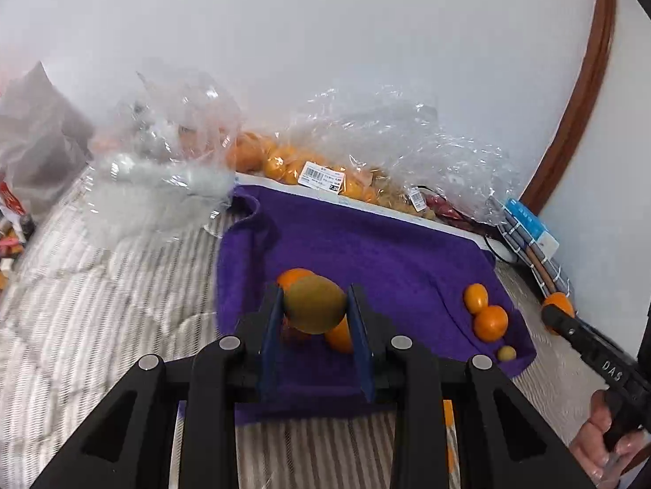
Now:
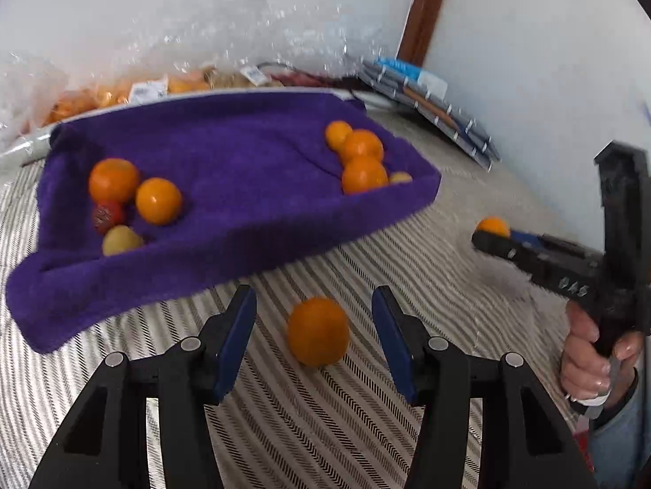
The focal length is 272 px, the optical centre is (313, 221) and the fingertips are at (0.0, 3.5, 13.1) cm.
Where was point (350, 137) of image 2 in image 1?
[486, 310]
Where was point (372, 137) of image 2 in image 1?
[502, 314]
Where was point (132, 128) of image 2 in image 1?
[307, 219]
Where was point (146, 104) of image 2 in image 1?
[323, 199]
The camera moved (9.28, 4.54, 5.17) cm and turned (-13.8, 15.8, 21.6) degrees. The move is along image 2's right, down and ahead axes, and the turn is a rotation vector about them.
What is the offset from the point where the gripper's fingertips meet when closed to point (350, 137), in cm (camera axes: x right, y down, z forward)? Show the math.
Match in image 1: (486, 310)
Lens distortion: too large to triangulate
Depth by eye ≈ 24.0 cm
Right of the camera ≈ 3.4 cm
Down from the camera ≈ -7.7 cm
From the fingertips = (right, down, depth) - fingertips = (3.4, -7.7, 24.0) - (0.0, 3.5, 13.1) = (3.4, -11.2, 10.9) cm
Between the fingers? no
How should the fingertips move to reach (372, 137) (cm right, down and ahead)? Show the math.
Match in image 1: (502, 314)
Lens distortion: too large to triangulate
Depth by eye ≈ 23.9 cm
Right of the camera ≈ 5.5 cm
Down from the camera ≈ -7.8 cm
From the fingertips = (right, down, depth) - fingertips = (5.5, -7.8, 23.9) - (0.0, 3.5, 13.1) = (5.5, -11.3, 10.8) cm
Between the fingers? no
